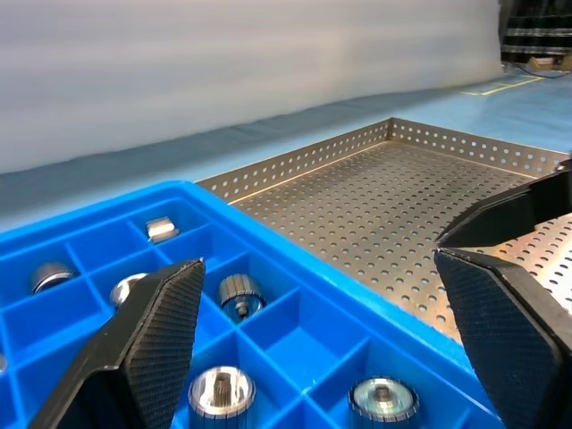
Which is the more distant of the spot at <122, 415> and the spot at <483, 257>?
My answer is the spot at <483, 257>.
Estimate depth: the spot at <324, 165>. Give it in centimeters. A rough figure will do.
Its depth is about 51 cm.
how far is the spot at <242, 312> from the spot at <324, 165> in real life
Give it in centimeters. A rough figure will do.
Just about 32 cm.
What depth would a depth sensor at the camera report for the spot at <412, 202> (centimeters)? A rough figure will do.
Estimated at 40 cm.
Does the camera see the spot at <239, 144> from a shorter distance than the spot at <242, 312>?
Nope.
